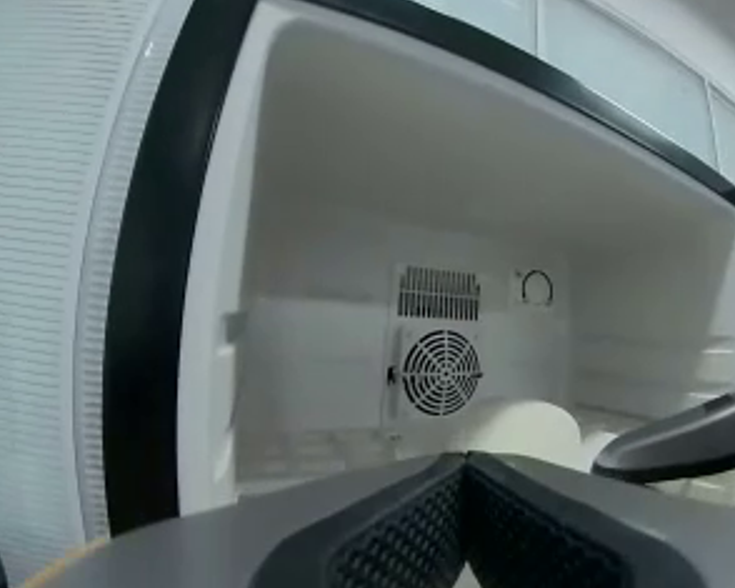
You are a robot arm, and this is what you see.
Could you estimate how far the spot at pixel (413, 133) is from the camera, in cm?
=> The camera is 17.2cm from the spot at pixel (413, 133).
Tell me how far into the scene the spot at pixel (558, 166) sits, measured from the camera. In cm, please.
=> It's roughly 18.4cm from the lens.
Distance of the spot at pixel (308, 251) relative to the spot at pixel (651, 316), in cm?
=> 31.0cm or so.
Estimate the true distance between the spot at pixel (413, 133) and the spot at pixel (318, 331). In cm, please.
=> About 18.4cm apart.
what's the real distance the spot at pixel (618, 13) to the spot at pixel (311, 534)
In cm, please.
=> Estimated: 173.4cm.
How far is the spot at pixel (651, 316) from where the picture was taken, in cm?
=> Around 28.1cm.
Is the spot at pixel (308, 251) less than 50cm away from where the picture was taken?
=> Yes.
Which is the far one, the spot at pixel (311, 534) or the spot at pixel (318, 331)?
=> The farther one is the spot at pixel (318, 331).
